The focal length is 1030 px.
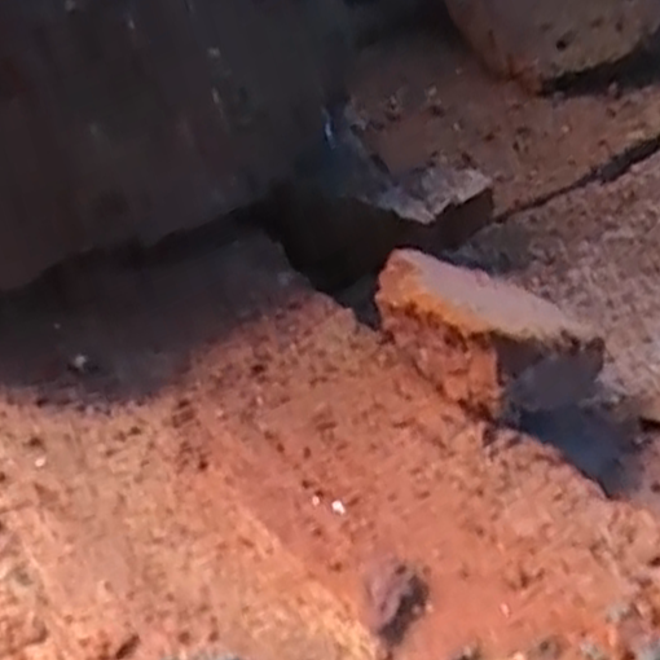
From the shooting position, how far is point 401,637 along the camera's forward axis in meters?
0.116

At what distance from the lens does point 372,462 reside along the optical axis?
0.462 feet

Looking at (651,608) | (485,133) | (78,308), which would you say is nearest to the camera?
(651,608)

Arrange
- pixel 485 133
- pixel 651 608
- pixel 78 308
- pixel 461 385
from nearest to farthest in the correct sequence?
pixel 651 608 < pixel 461 385 < pixel 78 308 < pixel 485 133

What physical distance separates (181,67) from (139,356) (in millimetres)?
48

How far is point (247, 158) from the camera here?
18.3 cm

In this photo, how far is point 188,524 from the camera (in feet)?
0.430

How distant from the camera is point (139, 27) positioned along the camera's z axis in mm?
162

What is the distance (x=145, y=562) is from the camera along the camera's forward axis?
125 millimetres

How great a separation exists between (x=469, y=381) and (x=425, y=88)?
16.2 cm

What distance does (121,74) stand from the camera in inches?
6.37

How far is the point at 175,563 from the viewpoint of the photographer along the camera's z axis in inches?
4.92

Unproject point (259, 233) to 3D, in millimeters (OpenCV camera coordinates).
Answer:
(-13, -17, 185)

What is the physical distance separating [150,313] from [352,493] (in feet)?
0.174

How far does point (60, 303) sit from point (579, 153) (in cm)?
14.5

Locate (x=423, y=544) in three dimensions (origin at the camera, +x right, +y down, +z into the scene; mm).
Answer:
(12, 27, 129)

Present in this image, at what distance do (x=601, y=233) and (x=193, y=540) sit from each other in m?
0.128

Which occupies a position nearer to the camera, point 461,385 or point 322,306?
point 461,385

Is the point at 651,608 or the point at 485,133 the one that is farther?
the point at 485,133

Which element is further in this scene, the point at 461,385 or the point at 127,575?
the point at 461,385

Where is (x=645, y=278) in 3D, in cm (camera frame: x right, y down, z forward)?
(6.2, -1.0, 20.4)

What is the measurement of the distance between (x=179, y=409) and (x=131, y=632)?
4.0cm

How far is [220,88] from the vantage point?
17.6 centimetres
